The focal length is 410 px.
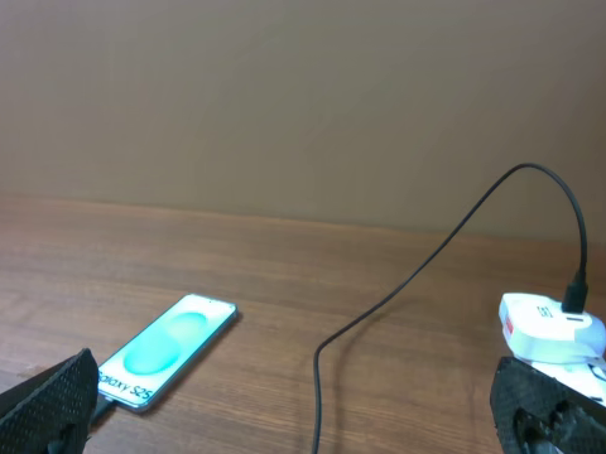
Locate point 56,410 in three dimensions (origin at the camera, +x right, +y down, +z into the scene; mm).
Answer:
(-48, 36, 78)

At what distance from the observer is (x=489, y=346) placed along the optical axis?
38.6cm

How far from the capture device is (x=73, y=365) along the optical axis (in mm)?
85

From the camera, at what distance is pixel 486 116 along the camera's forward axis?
21.11 inches

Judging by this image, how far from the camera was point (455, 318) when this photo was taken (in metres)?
0.42

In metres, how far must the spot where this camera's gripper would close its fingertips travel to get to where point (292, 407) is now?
0.25

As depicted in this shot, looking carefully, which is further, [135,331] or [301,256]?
[301,256]

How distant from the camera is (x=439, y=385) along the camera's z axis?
1.120ft

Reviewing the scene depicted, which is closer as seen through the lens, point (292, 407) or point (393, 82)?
point (292, 407)

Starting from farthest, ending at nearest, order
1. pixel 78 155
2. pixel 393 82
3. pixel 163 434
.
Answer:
pixel 78 155, pixel 393 82, pixel 163 434

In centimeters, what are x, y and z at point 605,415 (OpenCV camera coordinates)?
(5.0, 3.1, 6.7)

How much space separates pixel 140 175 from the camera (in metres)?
0.70

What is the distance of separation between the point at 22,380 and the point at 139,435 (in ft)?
0.43

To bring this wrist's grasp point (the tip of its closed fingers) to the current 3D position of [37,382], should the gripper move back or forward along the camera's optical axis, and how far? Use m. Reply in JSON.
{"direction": "back", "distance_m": 0.020}

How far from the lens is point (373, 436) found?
0.974 feet

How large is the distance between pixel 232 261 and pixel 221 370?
19.5 cm

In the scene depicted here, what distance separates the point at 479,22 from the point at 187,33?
38.7 cm

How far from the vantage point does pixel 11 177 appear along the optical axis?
0.77m

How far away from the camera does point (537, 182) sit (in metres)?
0.56

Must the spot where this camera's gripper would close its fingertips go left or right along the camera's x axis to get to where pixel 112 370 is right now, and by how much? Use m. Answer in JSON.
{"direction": "left", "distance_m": 0.160}

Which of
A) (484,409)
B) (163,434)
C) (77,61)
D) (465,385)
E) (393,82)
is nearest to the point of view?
(163,434)

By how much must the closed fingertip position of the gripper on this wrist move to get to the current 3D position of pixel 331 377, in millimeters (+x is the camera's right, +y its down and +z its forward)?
(26, 94, 255)

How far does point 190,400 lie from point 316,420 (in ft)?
0.34

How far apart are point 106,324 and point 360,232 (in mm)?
361

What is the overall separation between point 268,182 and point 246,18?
0.23m

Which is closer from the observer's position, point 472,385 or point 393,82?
point 472,385

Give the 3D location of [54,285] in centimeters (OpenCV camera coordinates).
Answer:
(-29.6, 7.0, 48.0)
